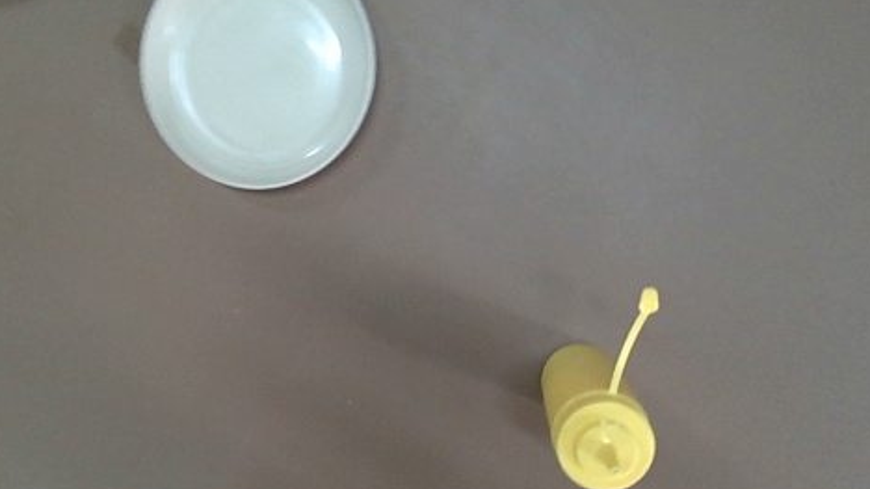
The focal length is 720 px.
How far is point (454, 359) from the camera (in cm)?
63.4
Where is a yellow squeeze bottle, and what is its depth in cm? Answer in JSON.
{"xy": [599, 422], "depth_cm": 45.6}
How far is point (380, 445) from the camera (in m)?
0.659
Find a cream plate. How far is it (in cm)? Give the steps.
Position in the image: (259, 60)
Edge pixels: (138, 64), (376, 64)
Size in pixels = 376 − 138 = 238 px
Physical size ≈ 20.3 cm
Distance = focal length × physical size ÷ size in pixels = 720 × 20.3 ÷ 238 = 61.4 cm
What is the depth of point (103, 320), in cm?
68.1
